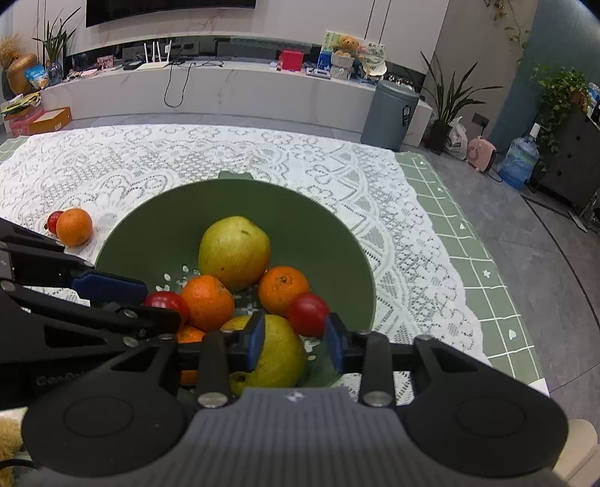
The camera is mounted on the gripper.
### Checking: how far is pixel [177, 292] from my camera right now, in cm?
25.0 cm

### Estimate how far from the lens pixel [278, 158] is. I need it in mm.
446 mm

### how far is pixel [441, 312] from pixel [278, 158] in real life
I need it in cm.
33.8 cm

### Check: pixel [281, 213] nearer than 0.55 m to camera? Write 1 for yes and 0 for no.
1

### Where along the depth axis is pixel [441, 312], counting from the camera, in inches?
11.2 in

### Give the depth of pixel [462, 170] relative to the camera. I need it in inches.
64.8 in

